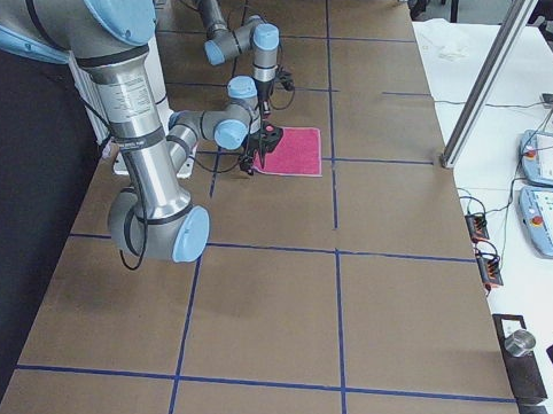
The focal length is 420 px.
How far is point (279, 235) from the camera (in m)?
1.273
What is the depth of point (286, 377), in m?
1.023
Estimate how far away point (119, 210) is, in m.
0.901
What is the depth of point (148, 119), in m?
0.717
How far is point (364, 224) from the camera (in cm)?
130.2
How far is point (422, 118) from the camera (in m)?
1.597
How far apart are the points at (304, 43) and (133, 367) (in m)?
1.611
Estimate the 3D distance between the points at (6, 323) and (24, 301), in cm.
10.3
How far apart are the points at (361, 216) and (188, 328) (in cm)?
63.4
